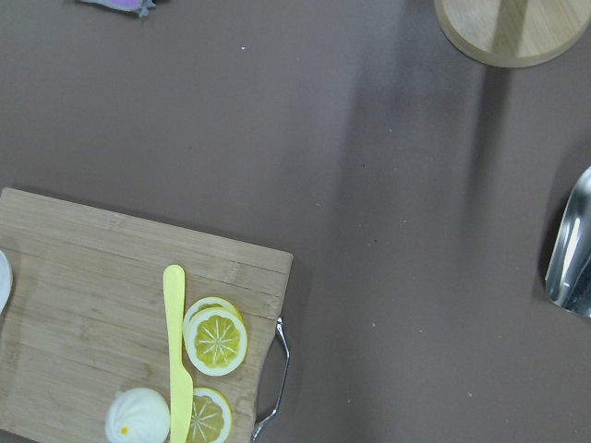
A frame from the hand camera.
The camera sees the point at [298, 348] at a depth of 0.410 meters.
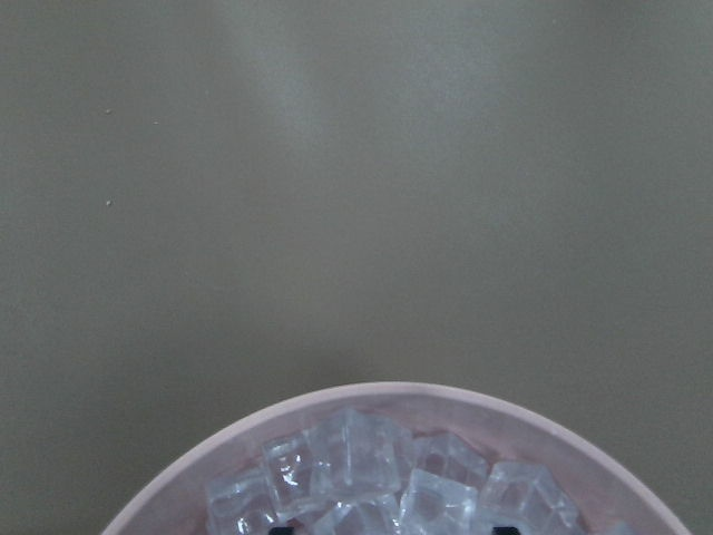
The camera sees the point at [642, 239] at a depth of 0.284 meters.
